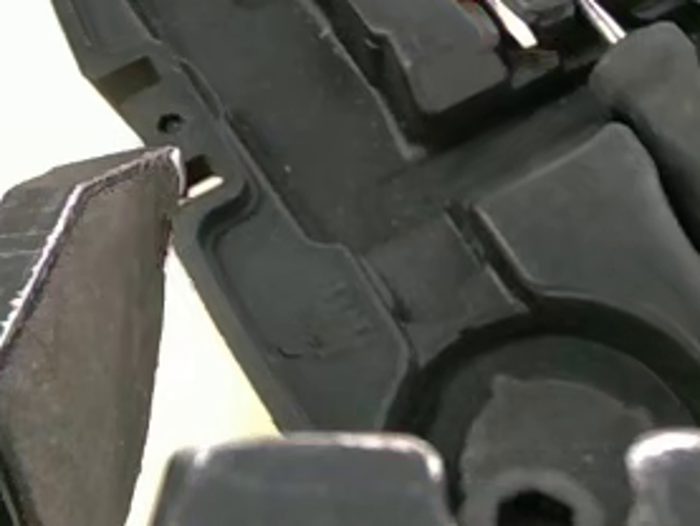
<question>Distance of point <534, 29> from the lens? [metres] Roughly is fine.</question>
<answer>I'd estimate 0.20 metres.</answer>
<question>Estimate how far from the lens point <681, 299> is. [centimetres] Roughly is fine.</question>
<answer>17 centimetres from the camera.</answer>
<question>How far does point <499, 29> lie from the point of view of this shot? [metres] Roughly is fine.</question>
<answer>I'd estimate 0.21 metres.</answer>
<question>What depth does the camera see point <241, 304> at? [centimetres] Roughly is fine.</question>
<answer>That's 18 centimetres.</answer>
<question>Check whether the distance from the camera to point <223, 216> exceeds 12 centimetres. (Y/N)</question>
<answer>Y</answer>
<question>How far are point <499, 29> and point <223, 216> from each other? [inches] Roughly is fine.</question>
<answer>roughly 3 inches</answer>
